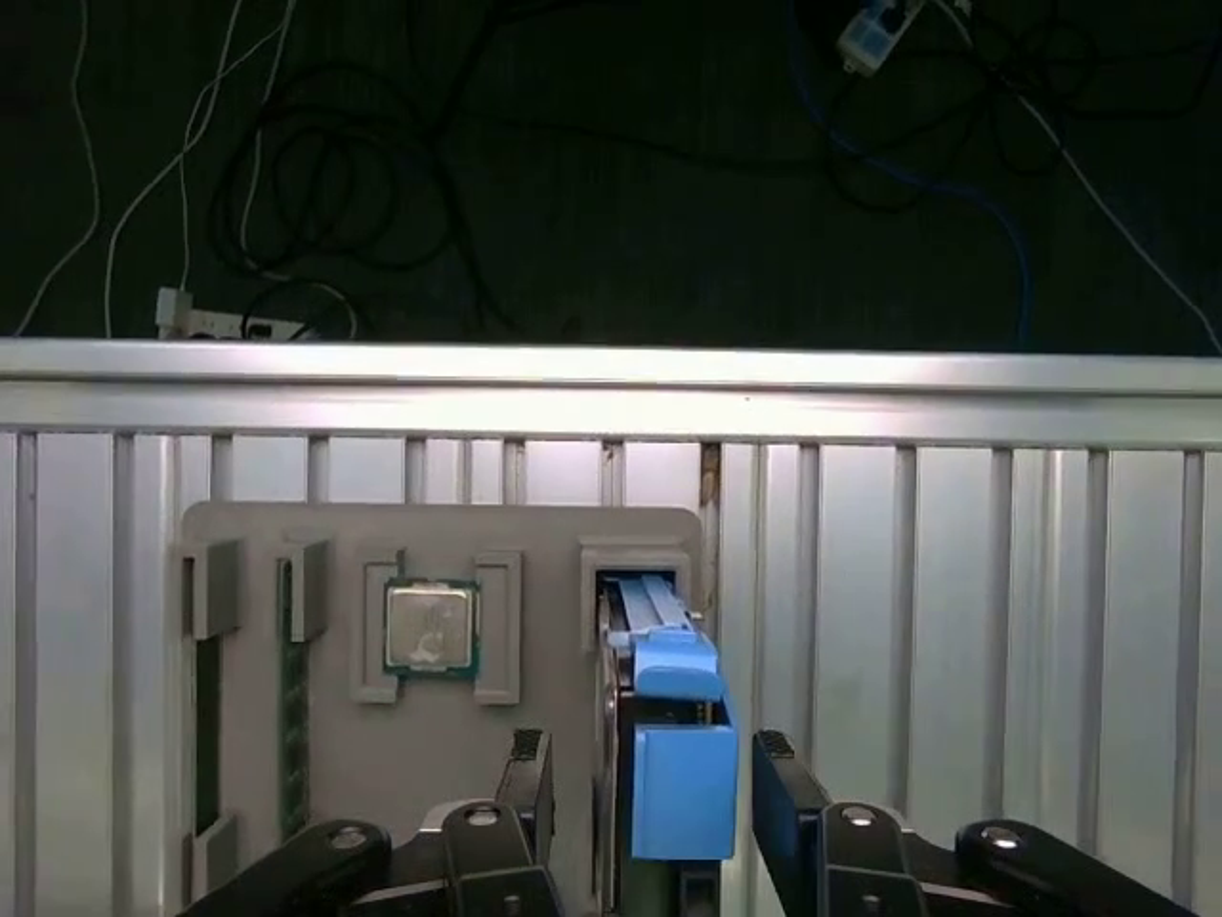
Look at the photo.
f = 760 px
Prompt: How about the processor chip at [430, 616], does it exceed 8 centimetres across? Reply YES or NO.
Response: NO.

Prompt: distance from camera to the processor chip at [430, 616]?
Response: 11.3 inches.

